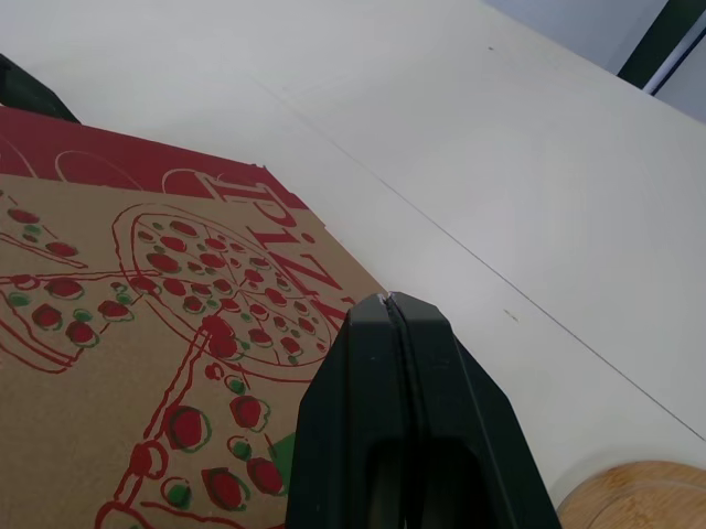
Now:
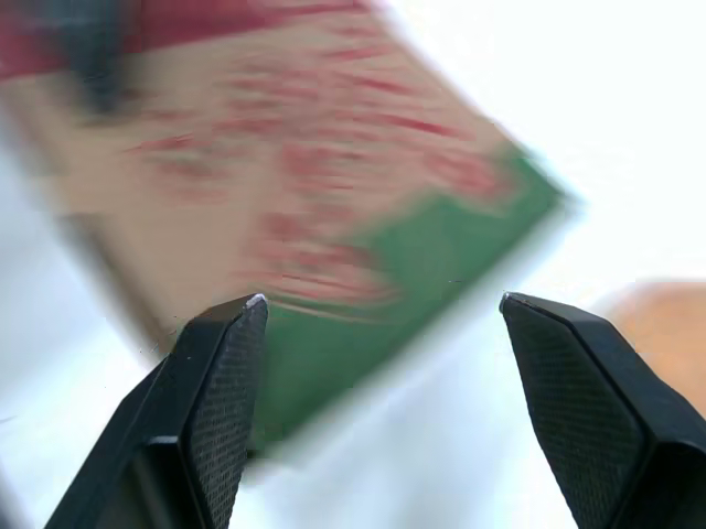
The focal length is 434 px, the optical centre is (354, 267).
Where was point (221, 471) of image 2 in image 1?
on the gripper
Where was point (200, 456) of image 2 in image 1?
on the gripper
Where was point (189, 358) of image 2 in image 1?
on the gripper
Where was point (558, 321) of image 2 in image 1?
on the gripper
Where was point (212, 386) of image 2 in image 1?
on the gripper
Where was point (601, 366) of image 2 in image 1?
on the gripper
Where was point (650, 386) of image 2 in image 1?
on the gripper
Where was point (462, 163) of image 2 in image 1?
hidden
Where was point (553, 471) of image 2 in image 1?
on the gripper
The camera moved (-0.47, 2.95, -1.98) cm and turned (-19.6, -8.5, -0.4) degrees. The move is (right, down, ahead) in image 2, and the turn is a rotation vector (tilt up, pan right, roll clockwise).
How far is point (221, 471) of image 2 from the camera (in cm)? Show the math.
In image 1: it moves with the camera, so can't triangulate
Estimated depth ≈ 6.8 cm
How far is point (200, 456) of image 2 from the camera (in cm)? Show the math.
In image 1: it moves with the camera, so can't triangulate
Estimated depth ≈ 6.1 cm
